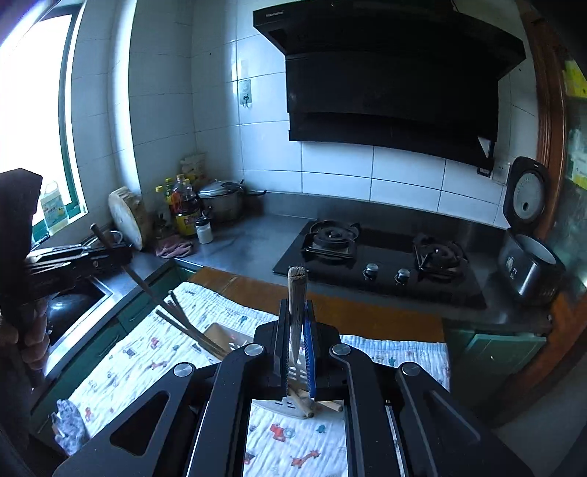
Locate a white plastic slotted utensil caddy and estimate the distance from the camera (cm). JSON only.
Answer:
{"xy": [227, 340], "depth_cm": 36.1}

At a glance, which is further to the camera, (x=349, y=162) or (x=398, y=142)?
(x=349, y=162)

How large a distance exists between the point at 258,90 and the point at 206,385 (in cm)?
116.4

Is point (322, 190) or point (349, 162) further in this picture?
point (322, 190)

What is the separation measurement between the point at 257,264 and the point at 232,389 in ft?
2.433

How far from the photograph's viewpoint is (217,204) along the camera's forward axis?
102.9 cm

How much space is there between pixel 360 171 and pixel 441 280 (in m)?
0.570

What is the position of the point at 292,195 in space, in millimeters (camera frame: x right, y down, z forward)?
(-4, -207, 1096)

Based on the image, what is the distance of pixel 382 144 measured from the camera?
80.5 centimetres

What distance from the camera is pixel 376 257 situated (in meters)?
0.804

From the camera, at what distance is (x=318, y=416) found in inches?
12.37

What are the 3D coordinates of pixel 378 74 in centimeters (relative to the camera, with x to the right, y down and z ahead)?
(31.9, -62.4, 64.8)

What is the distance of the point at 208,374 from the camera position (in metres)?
0.068

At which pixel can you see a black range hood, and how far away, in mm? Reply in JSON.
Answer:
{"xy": [397, 80], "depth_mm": 634}

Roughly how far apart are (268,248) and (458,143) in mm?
884

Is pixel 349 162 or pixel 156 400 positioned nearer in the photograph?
pixel 156 400

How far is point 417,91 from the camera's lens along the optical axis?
62.5cm

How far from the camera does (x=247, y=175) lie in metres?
1.162

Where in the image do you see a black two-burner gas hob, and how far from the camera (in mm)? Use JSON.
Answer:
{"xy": [378, 257], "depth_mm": 798}

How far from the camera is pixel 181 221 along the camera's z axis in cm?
93.3

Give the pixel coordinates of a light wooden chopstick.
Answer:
[296,290]
